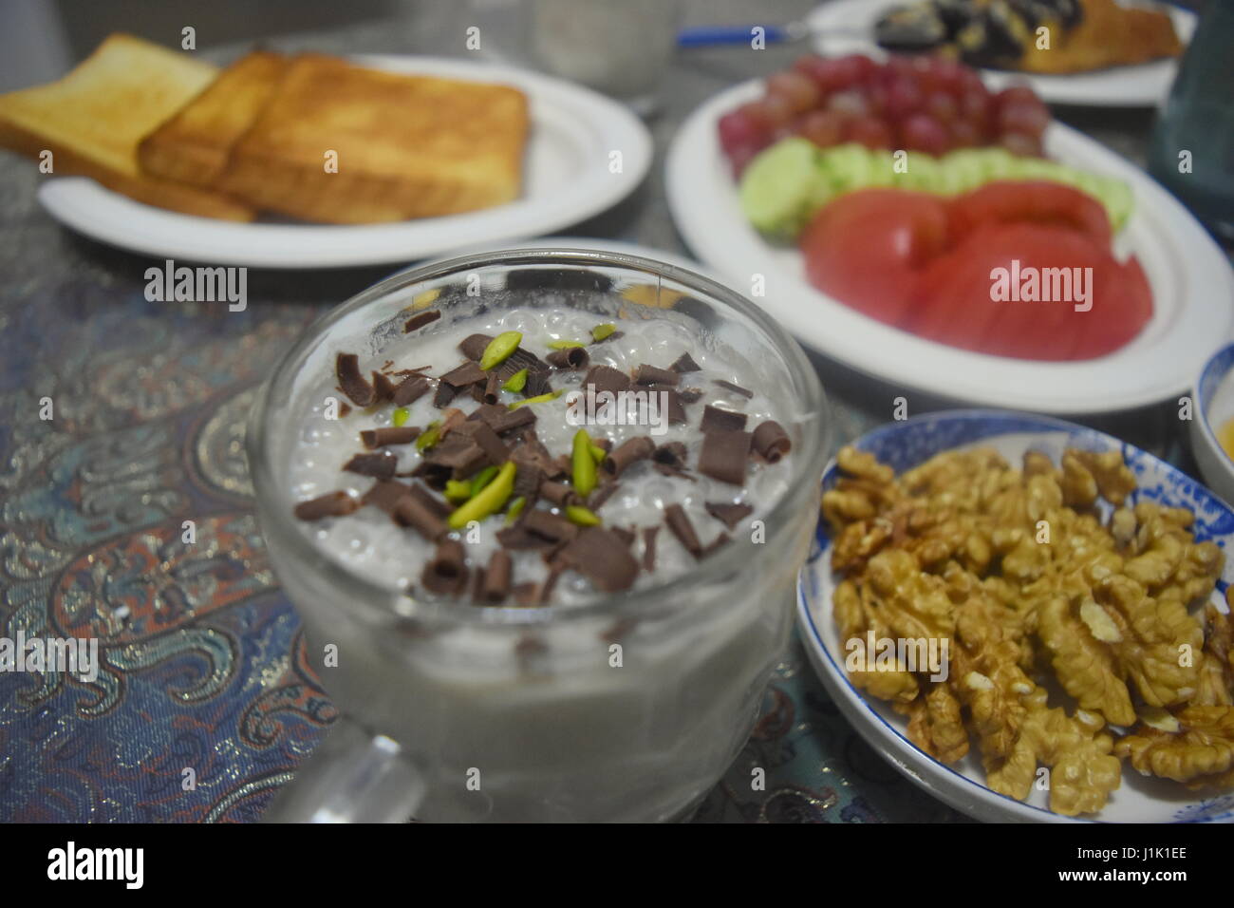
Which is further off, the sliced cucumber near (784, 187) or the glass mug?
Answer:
the sliced cucumber
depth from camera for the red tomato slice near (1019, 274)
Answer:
13.5 in
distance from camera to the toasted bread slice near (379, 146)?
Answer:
16.0 in
